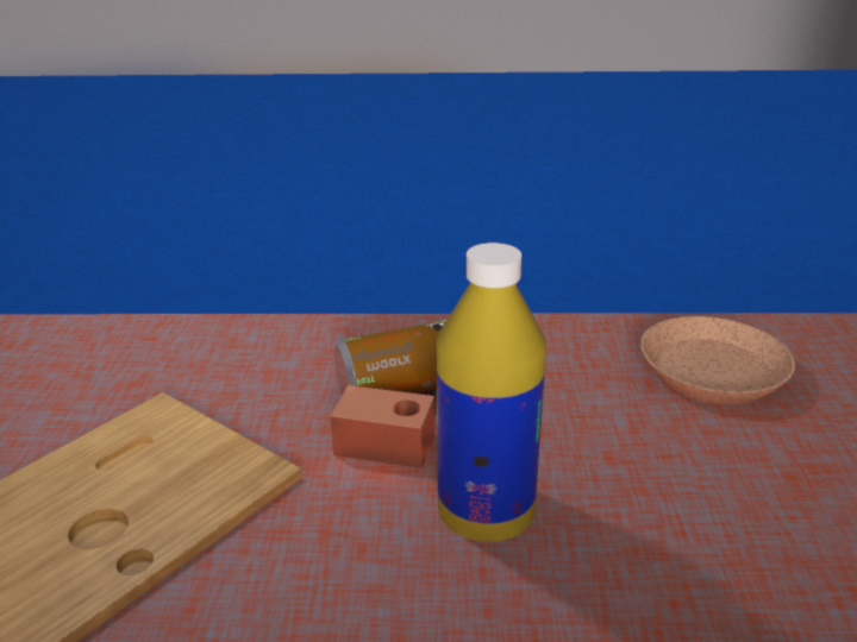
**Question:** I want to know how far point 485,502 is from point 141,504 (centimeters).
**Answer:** roughly 22.4 cm

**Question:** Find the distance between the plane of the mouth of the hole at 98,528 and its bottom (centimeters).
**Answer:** roughly 0.7 cm

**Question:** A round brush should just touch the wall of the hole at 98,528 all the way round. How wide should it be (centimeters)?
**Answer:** roughly 3.6 cm

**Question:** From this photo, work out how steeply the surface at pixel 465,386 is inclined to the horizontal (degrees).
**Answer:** roughly 90°

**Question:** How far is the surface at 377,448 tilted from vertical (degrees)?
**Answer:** roughly 0°

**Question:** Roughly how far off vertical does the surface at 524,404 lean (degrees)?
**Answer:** roughly 0°

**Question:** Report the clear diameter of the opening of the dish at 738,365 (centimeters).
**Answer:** roughly 11.5 cm

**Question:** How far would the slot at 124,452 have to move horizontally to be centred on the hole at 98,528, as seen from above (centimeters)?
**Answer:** roughly 7.6 cm

